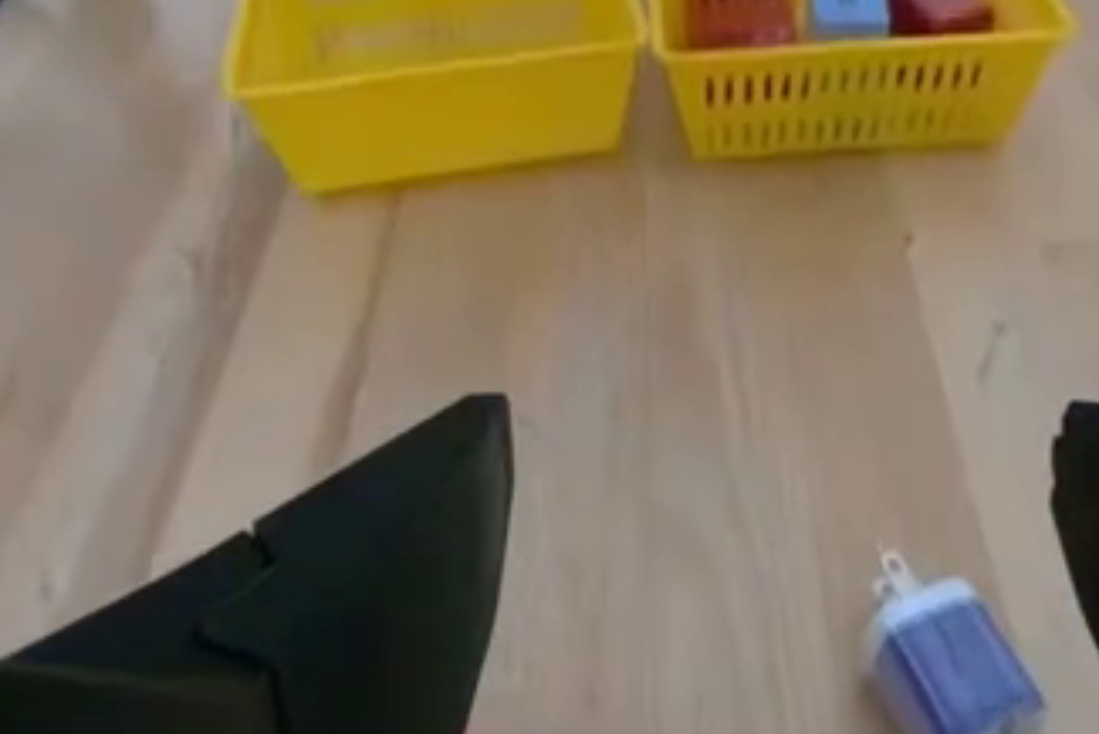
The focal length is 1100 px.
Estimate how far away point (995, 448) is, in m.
0.325
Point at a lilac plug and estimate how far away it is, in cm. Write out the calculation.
Location: (951, 668)
Edges: (877, 693), (995, 627)
Apparent span = sqrt((995 - 877)^2 + (693 - 627)^2) = 135 px
Real span: about 3.2 cm
Depth = focal length * real span / apparent span = 1100 * 3.2 / 135 = 26.1 cm
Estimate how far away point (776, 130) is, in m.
0.413
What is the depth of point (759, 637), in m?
0.283
